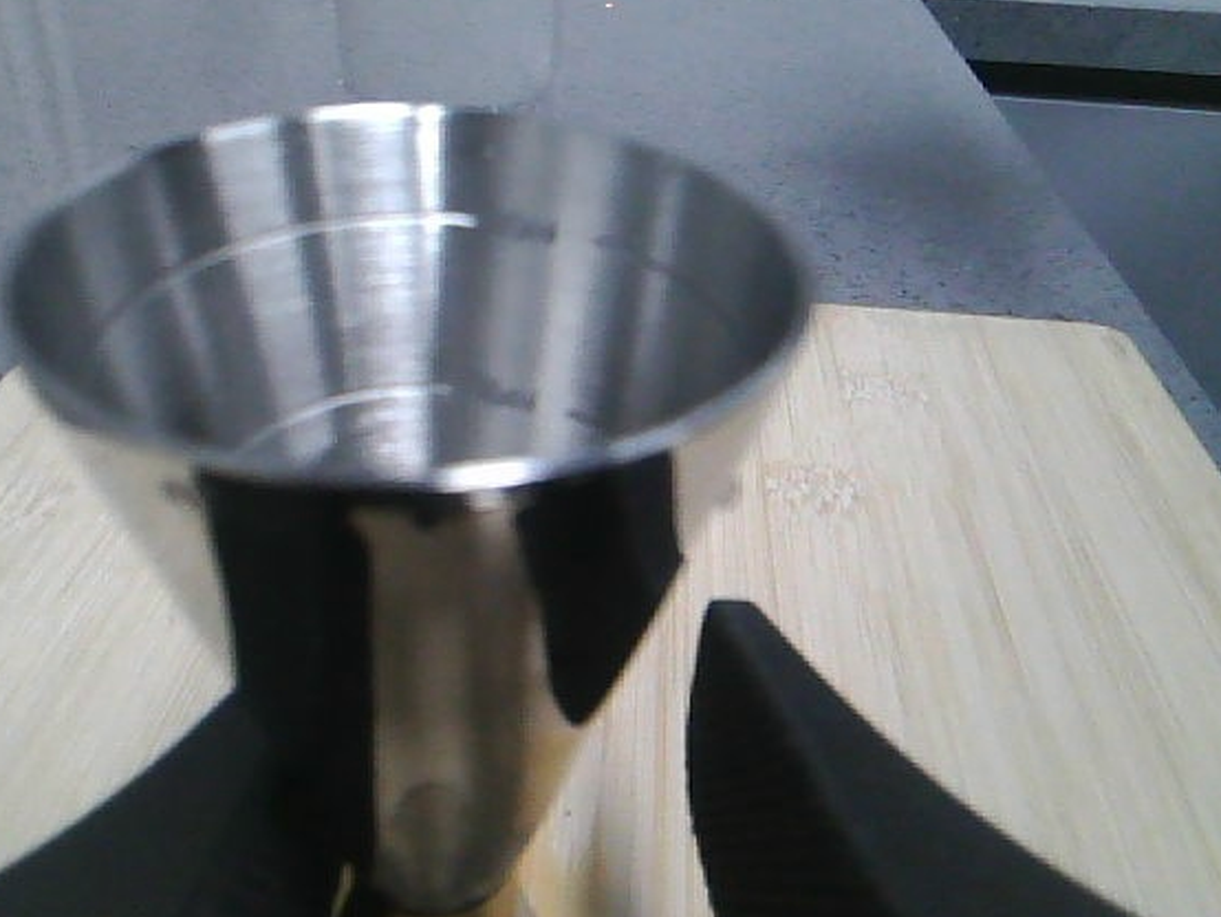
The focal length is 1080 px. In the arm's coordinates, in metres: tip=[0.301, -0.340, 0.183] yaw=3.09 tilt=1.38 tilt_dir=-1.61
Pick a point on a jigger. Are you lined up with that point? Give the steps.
Jigger: pixel (411, 375)
Where the gripper would land if lowered straight down: (533, 672)
Gap right in the image ≈ -0.011 m
Gap up in the image ≈ -0.002 m
Image right, in the arm's axes = (cos(yaw), sin(yaw)) = (cos(3.09), sin(3.09)) = (-0.999, 0.052)
Image up, in the arm's axes = (-sin(yaw), cos(yaw)) = (-0.052, -0.999)
Move = gap right × image right + gap up × image up = -0.011 × (-0.999, 0.052) + (-0.002) × (-0.052, -0.999) = (0.011, 0.001) m
New position = tip + move = (0.301, -0.340) + (0.011, 0.001) = (0.312, -0.339) m
Distance to move = √(0.011² + 0.001²) = 0.011 m
Lined up (within 0.02 m)? 0.011 < 0.02, so yes
